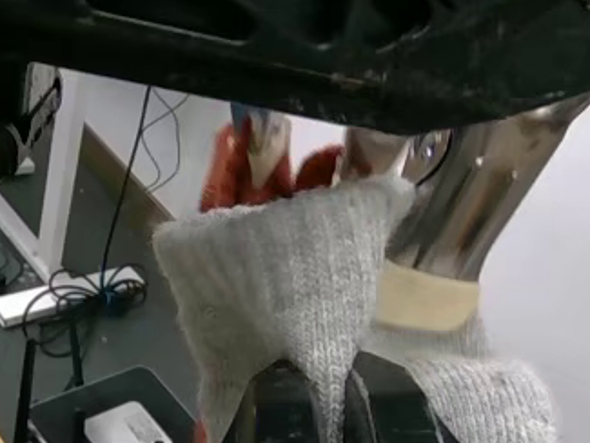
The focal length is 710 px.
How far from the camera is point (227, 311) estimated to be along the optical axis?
0.312 ft

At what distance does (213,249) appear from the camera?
9.2cm

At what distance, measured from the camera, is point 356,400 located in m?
0.081

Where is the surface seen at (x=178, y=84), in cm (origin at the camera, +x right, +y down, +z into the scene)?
(-1.4, -1.7, 8.7)

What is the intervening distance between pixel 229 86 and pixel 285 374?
0.035 meters

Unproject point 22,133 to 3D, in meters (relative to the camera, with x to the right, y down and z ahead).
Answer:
(-0.036, -0.011, 0.092)

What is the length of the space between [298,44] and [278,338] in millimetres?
36

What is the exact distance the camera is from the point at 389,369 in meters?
0.086

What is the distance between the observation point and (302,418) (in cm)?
7.3

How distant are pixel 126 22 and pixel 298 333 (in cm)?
4.2

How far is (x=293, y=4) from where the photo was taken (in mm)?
77

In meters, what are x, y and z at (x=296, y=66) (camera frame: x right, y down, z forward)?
(0.000, -0.018, 0.083)

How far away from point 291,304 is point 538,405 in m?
0.036

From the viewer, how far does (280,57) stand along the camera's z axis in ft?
0.268

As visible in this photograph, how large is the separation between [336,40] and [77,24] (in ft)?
0.093

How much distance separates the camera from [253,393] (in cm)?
7.8

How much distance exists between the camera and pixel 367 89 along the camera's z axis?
87mm
